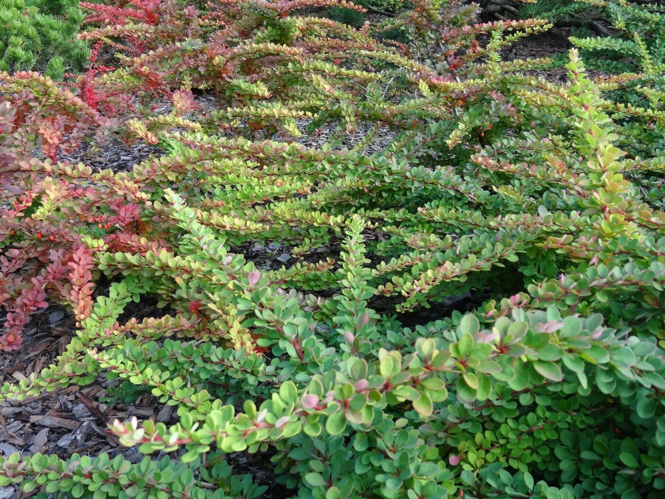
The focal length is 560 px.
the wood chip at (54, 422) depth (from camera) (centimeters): 69.1
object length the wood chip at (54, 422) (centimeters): 6.0
